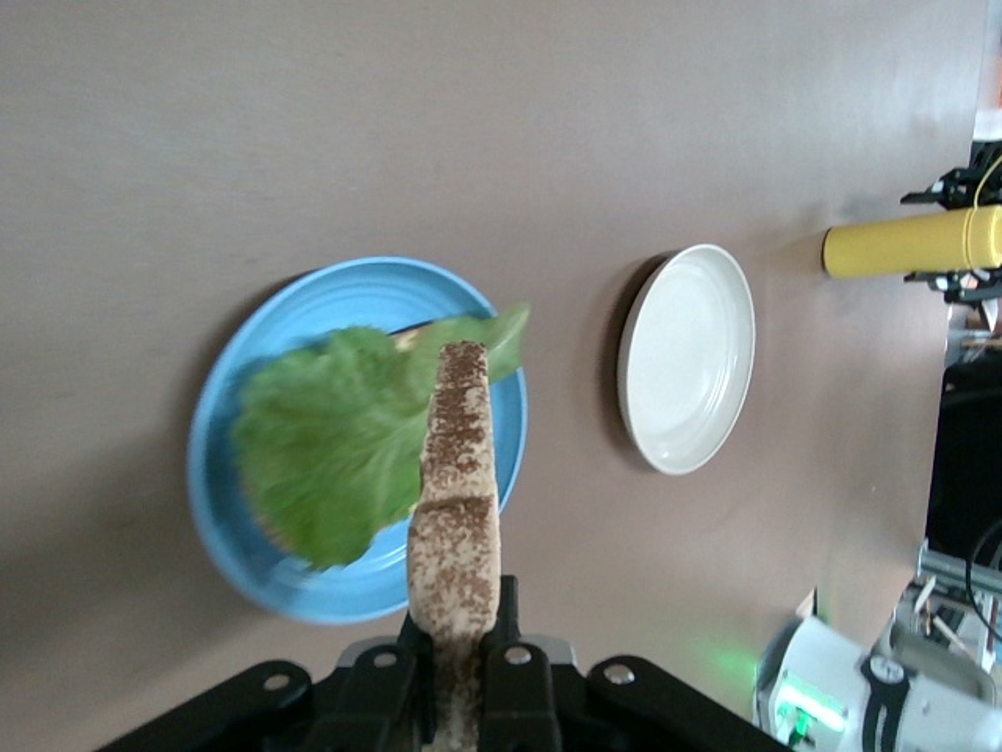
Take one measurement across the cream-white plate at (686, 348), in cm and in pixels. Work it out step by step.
True size ≈ 19.8 cm
Edges: (686, 249), (686, 472)
Apparent size = 472 - 249 = 223 px
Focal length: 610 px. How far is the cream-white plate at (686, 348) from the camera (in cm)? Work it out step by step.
Depth = focal length × true size / apparent size = 610 × 19.8 / 223 = 54.2 cm
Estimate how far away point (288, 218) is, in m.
0.306
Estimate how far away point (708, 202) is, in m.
0.554
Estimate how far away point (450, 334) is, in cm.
35.7
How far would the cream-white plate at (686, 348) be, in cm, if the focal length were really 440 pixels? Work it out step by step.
Depth = focal length × true size / apparent size = 440 × 19.8 / 223 = 39.1 cm
